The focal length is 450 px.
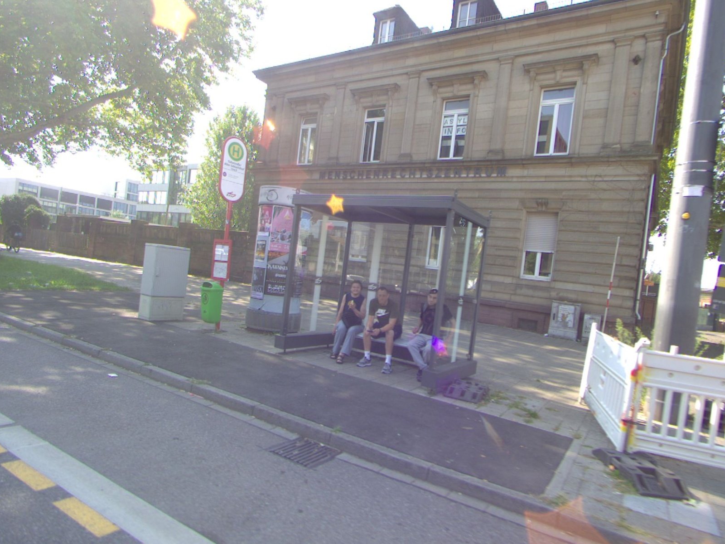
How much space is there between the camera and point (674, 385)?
3967 mm

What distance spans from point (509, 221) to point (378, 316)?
9220 mm

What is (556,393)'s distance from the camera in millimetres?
6561

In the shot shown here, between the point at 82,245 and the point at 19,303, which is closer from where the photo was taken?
the point at 19,303

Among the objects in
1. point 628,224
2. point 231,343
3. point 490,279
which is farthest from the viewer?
point 490,279

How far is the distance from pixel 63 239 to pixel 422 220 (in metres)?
32.1

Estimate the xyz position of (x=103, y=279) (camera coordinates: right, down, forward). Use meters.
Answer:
(-9.44, 0.26, 16.41)

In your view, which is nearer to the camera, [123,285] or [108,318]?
[108,318]

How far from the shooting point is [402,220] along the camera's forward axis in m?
7.33

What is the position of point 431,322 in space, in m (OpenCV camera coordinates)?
(1.04, 0.73, 6.73)

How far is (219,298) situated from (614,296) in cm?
1099

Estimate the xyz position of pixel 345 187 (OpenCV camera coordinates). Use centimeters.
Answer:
(-71, -330, 1838)

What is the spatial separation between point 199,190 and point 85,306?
30448mm

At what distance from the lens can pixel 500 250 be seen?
14.8m

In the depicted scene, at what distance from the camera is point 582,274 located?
13416 millimetres

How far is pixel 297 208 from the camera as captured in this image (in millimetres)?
7063

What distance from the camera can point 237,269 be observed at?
71.1ft

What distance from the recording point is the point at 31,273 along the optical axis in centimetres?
1452

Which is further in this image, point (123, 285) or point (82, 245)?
point (82, 245)

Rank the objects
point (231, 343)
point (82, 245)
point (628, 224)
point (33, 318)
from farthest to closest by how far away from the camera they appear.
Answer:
point (82, 245)
point (628, 224)
point (33, 318)
point (231, 343)

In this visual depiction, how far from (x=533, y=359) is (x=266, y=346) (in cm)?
553

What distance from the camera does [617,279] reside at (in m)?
12.9

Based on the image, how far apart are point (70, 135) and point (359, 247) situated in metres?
17.3
